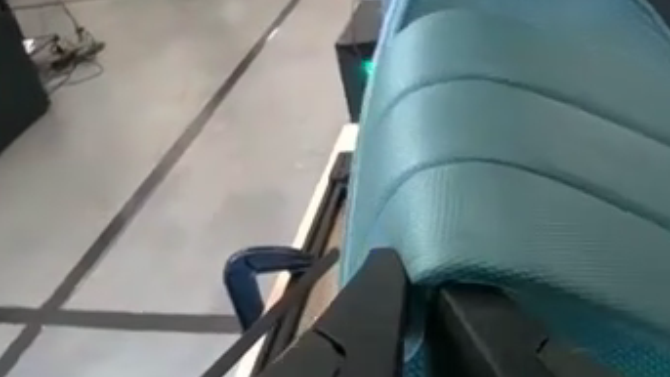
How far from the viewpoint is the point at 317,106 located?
302.1 cm

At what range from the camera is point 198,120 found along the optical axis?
316.6 cm

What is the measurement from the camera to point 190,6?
4747mm

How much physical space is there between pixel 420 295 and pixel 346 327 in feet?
0.067

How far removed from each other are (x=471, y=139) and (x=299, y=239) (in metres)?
0.606

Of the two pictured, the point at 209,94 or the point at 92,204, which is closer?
the point at 92,204

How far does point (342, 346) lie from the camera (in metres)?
0.070

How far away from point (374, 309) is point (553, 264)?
0.113 ft

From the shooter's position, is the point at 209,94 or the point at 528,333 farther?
the point at 209,94

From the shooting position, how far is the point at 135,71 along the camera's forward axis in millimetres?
3901

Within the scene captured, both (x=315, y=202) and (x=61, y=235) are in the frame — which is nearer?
(x=315, y=202)

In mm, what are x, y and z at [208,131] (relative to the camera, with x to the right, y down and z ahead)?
(-600, -270, 3045)

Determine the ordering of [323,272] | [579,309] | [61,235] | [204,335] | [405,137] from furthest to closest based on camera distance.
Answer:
[61,235], [204,335], [323,272], [405,137], [579,309]

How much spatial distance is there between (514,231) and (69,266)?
2.496m

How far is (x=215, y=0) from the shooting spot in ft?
15.624

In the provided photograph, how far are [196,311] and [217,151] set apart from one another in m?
1.003

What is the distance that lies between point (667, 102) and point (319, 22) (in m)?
3.941

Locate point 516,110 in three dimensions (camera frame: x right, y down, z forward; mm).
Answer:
(37, -16, 127)

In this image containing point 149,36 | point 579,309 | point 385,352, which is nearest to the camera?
point 385,352

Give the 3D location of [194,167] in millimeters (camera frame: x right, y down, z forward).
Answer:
(-607, -94, 2787)

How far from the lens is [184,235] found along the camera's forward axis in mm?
2381

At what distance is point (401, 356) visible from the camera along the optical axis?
7.0 cm

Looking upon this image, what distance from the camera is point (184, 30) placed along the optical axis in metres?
4.342
